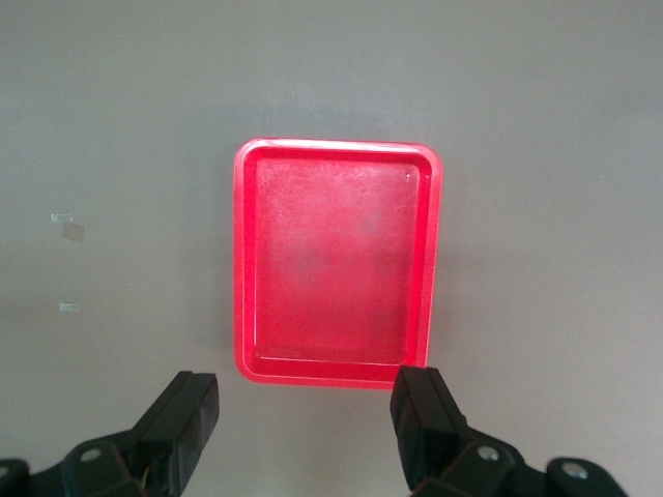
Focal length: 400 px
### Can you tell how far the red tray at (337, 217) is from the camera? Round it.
55 centimeters.

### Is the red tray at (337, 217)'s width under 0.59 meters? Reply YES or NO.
YES.

